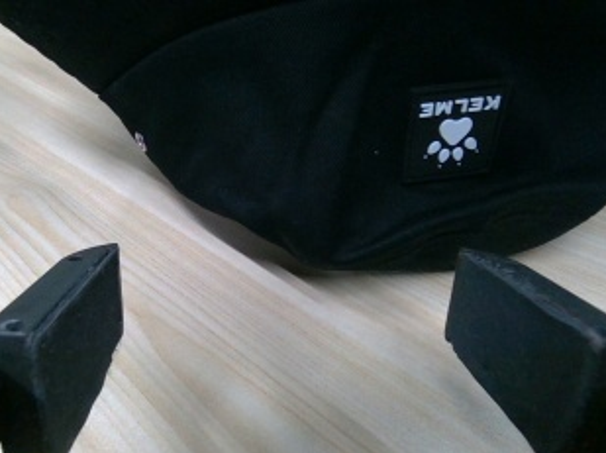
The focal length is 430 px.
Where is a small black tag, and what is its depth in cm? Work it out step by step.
Pixel: (455, 110)
Opposite edges: (455, 85), (455, 175)
Apparent size = 175 - 85 = 90 px
Real size ≈ 2.9 cm
Distance = focal length × real size / apparent size = 430 × 2.9 / 90 = 13.9 cm
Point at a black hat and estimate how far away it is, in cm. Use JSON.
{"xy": [401, 132], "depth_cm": 12.9}
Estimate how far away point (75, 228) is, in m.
0.190
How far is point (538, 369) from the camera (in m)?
0.073
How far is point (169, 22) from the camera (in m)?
0.126
